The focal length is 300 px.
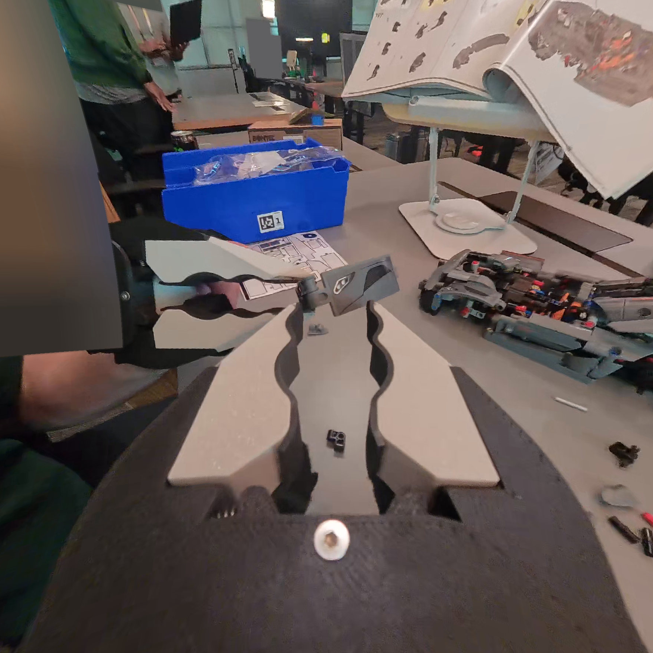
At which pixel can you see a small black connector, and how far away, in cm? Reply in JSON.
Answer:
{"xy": [336, 439], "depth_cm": 24.0}

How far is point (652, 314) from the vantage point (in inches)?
9.39

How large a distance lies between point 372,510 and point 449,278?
0.261 metres

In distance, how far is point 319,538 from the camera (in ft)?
0.161

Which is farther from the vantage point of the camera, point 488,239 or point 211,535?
point 488,239

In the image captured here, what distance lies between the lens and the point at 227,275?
176 mm

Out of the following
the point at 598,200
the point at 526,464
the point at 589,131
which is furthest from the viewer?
the point at 598,200

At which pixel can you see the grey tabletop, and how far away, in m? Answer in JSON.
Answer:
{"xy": [524, 412], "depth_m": 0.256}

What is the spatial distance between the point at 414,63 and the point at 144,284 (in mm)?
474

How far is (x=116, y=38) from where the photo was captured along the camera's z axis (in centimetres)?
140.4

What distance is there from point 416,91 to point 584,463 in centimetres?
49.9

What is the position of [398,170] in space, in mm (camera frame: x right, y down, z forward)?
(186, -404, 778)

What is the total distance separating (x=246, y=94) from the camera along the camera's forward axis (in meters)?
2.366

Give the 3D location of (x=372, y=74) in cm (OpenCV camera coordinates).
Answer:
(7.1, -39.2, 47.2)

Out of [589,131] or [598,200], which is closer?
[589,131]

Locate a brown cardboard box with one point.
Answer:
(295, 133)

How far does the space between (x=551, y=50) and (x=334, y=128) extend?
688 millimetres

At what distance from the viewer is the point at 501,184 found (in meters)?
0.676

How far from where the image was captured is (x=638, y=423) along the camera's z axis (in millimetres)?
243

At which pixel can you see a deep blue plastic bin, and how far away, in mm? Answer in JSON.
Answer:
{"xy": [255, 205], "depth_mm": 463}

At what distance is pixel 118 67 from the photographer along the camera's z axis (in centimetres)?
148.4
